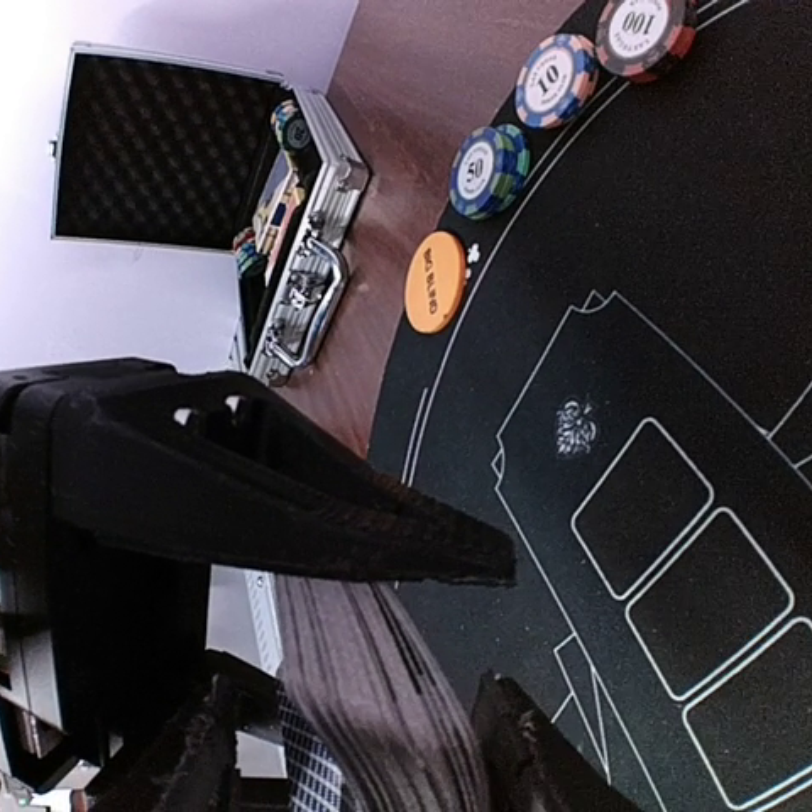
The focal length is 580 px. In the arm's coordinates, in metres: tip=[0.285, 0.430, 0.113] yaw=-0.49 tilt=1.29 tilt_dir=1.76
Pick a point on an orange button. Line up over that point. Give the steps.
Orange button: pixel (435, 271)
Where the gripper would land: (672, 659)
Gap right in the picture ~ -0.080 m
Gap up in the picture ~ 0.175 m
Picture right, in the arm's axes = (cos(yaw), sin(yaw)) = (cos(-0.49), sin(-0.49)) = (0.882, -0.471)
Picture up, in the arm's axes = (-sin(yaw), cos(yaw)) = (0.471, 0.882)
Move = gap right * picture right + gap up * picture up = -0.080 * (0.882, -0.471) + 0.175 * (0.471, 0.882) = (0.012, 0.192) m
New position = tip + move = (0.285, 0.430) + (0.012, 0.192) = (0.297, 0.622) m
Length of the move = sqrt(0.012**2 + 0.192**2) = 0.192 m
Lined up already (within 0.02 m)? 0.192 >= 0.02, so no
